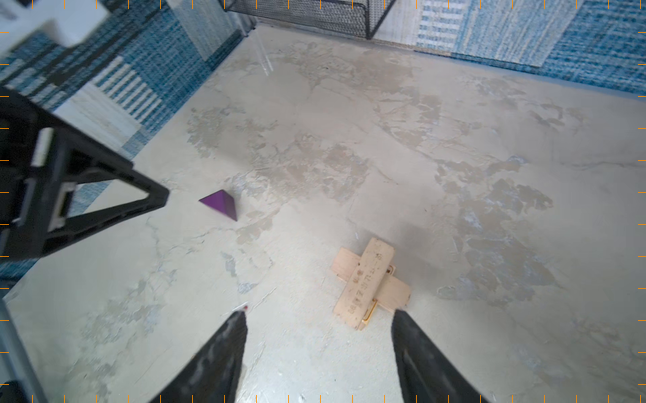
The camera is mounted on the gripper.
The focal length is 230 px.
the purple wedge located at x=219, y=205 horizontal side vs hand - left
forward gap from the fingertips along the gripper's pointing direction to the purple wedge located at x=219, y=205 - 22.6 centimetres
